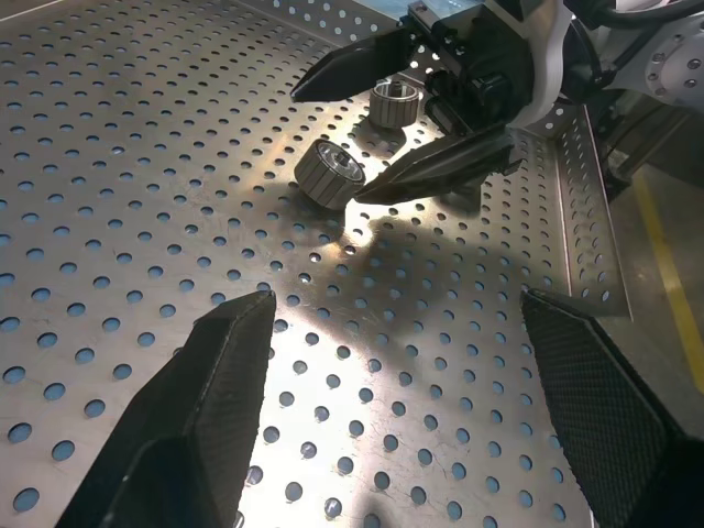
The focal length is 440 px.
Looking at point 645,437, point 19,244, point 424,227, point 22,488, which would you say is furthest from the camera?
point 424,227

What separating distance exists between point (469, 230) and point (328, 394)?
0.150m

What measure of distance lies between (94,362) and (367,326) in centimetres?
11.5

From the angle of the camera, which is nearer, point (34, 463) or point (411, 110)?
point (34, 463)

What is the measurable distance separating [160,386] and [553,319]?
0.075m

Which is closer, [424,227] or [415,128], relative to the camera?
[424,227]

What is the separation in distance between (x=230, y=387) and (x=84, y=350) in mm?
125

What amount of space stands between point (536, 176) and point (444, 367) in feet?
0.708

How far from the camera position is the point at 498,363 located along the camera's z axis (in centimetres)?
21.5

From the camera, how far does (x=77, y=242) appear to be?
7.65 inches

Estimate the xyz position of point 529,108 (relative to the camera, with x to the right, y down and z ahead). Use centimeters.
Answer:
(8.5, -7.7, 21.0)

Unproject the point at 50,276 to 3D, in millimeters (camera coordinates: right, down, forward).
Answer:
(-128, 4, 181)

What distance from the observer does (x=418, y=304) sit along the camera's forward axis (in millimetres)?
227

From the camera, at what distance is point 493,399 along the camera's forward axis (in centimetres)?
19.9

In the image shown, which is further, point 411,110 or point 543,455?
point 411,110

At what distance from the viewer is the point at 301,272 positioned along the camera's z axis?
21.9 centimetres

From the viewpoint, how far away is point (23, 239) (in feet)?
0.618

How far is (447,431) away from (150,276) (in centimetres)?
14.7

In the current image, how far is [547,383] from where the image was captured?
9.1cm

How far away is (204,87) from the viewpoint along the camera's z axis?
0.975 ft

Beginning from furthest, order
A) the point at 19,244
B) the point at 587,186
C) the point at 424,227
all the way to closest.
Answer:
the point at 587,186
the point at 424,227
the point at 19,244

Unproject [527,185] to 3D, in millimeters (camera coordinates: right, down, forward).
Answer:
(134, -63, 335)

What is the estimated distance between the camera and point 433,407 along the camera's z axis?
18.8 cm
